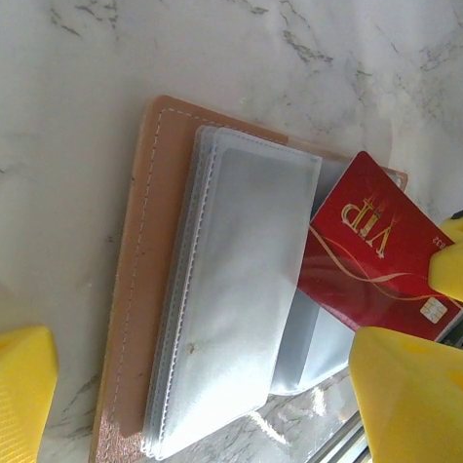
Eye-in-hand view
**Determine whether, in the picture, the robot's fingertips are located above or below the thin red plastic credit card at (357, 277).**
below

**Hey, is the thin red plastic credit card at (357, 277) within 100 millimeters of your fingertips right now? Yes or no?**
yes

